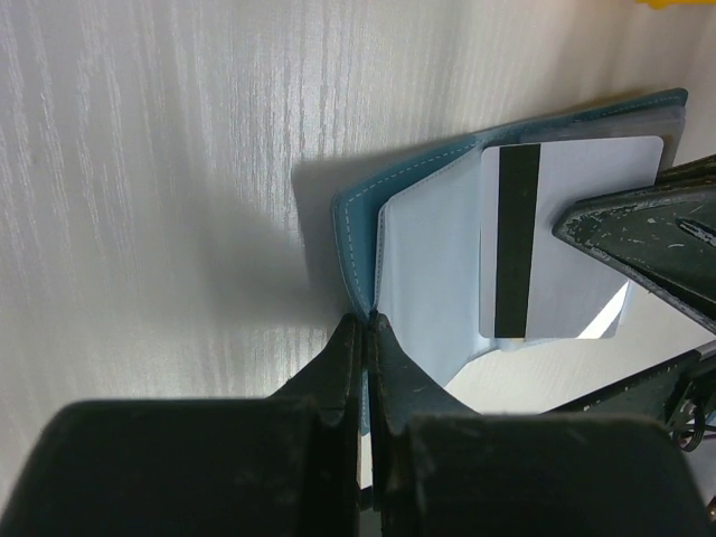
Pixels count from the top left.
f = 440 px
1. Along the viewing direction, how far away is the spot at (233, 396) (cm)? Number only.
14.2
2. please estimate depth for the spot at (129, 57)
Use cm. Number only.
8.8
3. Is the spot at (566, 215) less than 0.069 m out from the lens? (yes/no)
No
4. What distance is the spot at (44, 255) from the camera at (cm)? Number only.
9.7
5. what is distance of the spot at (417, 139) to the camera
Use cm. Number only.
13.1
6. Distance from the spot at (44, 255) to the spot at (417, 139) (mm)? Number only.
101
